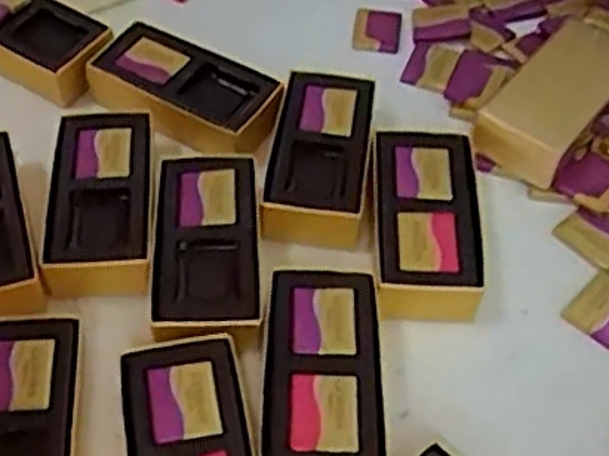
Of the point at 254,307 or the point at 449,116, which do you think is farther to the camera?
the point at 449,116

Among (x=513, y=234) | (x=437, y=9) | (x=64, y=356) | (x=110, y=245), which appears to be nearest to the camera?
(x=64, y=356)

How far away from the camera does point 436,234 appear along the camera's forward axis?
47.7 centimetres

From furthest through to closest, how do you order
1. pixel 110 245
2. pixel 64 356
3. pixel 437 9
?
pixel 437 9 → pixel 110 245 → pixel 64 356

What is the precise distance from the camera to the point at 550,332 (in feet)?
1.565

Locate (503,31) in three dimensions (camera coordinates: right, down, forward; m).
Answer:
(0.139, -0.137, 0.623)

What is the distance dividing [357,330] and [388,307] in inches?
1.31

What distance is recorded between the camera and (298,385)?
415 millimetres

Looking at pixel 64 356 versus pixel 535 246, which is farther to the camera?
pixel 535 246

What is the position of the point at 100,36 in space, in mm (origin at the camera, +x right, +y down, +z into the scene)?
(-134, -125, 568)

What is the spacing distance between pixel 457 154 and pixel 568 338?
4.91 inches

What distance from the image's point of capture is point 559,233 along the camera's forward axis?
517 millimetres

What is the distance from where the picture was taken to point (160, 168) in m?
0.504

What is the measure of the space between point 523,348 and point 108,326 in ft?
0.735

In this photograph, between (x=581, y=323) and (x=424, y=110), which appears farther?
(x=424, y=110)

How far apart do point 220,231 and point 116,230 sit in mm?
58

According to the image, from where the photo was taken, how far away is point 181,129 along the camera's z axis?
0.533 metres

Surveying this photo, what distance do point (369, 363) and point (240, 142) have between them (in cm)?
16.2

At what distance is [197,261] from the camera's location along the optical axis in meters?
0.465

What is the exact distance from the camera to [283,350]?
0.430 metres

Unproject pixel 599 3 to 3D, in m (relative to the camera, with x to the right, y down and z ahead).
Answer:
(0.212, -0.161, 0.644)

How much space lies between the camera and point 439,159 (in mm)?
519

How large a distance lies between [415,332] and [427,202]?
0.074m
